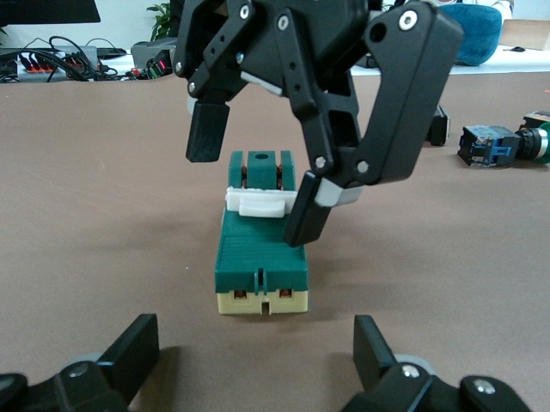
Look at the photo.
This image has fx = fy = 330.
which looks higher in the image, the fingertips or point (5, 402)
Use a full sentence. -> The fingertips are higher in the image.
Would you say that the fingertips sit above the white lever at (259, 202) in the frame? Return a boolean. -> False.
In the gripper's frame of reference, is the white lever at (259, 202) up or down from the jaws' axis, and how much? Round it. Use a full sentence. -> For the arm to point straight at the white lever at (259, 202), its up/down shift in the gripper frame is 0.06m up.
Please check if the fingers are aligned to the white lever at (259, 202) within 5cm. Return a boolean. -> False
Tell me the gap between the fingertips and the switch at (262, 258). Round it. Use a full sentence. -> The distance separating the switch at (262, 258) from the fingertips is 0.04m.
